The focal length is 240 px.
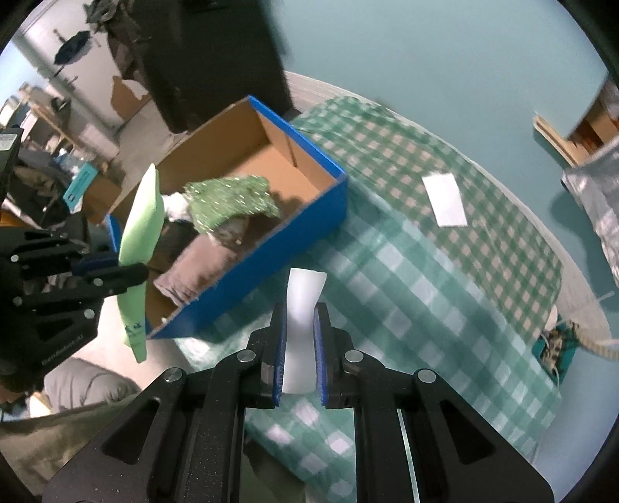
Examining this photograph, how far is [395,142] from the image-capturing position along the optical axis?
2.459ft

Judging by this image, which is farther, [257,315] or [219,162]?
[219,162]

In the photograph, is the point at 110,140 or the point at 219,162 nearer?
the point at 219,162

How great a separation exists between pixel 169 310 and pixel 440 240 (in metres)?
0.696

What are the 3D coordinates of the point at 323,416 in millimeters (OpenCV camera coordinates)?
(32, 227, 269)

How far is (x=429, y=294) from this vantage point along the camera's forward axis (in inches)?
11.54

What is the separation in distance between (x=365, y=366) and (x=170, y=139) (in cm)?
198.4

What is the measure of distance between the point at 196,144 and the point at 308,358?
1.154ft

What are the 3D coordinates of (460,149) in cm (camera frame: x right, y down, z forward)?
(55.3, -34.9, 63.1)

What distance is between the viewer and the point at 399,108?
70.0cm

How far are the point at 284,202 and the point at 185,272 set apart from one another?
183mm

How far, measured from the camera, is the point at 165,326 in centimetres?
23.0

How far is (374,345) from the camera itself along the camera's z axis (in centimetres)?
28.8

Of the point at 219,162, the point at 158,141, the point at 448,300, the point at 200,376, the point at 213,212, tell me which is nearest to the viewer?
the point at 200,376

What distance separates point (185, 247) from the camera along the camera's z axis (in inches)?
13.63

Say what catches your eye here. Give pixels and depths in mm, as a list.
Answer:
- sparkly green cloth (228, 203): 255 mm
- brown folded fabric (197, 266): 289 mm
- green checked cloth (406, 294): 300 mm
- box (270, 262): 294 mm
- white card (445, 199): 646 mm

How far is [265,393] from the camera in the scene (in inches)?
2.58

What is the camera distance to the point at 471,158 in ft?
2.034
